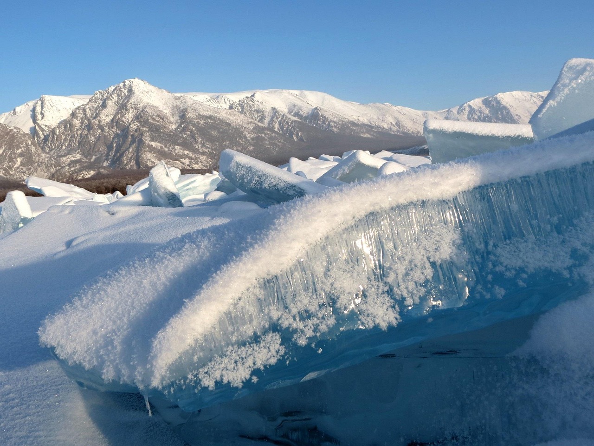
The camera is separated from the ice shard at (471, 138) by 371.7 centimetres.
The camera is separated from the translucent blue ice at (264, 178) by 362.0 centimetres.
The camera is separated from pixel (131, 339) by 188.9 centimetres.
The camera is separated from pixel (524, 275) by 197.7 centimetres.
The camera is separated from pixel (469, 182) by 203.6 centimetres.
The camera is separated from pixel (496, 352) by 208.7 centimetres.
